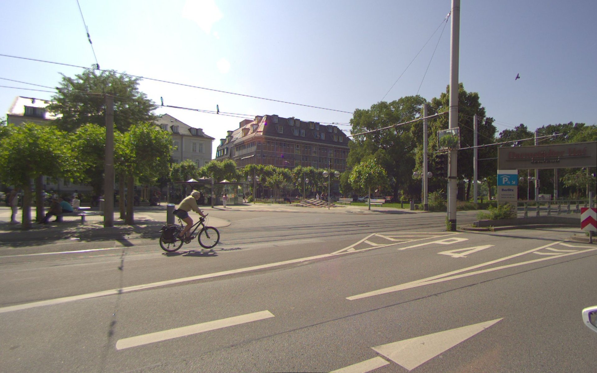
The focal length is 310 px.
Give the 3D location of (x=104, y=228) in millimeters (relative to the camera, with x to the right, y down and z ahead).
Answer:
(-8870, 1741, 13871)

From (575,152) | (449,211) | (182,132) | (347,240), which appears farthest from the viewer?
(182,132)

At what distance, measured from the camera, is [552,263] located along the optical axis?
268 inches

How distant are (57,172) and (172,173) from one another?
35.0m

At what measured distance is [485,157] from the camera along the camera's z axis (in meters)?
37.0

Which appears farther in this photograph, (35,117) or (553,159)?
(35,117)

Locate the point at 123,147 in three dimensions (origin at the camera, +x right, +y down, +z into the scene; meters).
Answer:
(-9.87, -2.22, 17.07)

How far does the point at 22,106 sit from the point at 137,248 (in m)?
63.0

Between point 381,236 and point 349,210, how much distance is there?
54.9 feet

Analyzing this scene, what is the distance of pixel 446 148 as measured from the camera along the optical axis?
13.7m

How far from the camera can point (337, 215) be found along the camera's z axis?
73.3ft

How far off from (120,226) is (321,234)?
9.90 metres

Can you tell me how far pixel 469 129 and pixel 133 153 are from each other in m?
37.3

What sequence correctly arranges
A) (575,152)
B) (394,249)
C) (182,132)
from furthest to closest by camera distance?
(182,132) > (575,152) > (394,249)

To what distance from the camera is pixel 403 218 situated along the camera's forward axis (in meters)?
19.3

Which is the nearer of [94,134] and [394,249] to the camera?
[394,249]

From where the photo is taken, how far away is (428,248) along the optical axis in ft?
28.4

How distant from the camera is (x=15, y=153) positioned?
12.9m

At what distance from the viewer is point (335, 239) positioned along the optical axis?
35.0ft

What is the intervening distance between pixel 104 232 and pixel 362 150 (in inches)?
2043

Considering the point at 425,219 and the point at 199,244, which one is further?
the point at 425,219

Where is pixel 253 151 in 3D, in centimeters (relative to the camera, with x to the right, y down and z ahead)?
(-1217, -935, 7952)

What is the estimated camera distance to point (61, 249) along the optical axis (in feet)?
30.3
